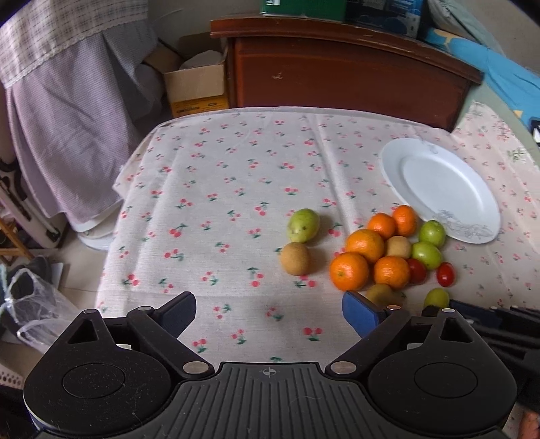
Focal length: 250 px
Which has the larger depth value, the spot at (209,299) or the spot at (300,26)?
spot at (300,26)
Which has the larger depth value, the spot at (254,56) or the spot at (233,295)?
spot at (254,56)
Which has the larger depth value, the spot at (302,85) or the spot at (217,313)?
spot at (302,85)
